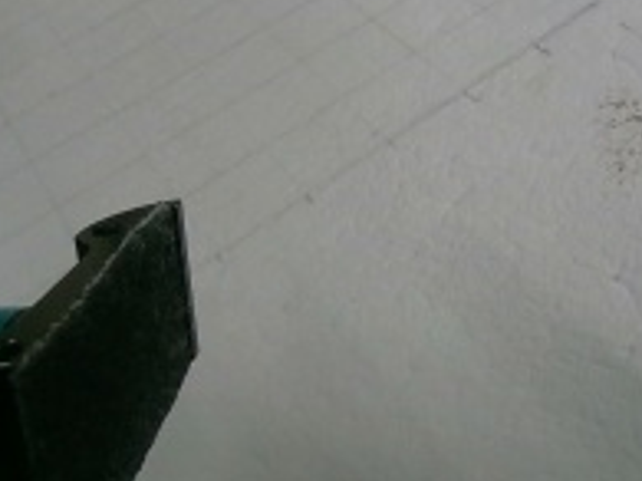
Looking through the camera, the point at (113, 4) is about 8.9 inches away.
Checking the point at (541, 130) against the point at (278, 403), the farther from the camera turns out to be the point at (541, 130).
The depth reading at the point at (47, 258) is 6.9 inches.
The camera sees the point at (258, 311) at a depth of 6.1 inches.
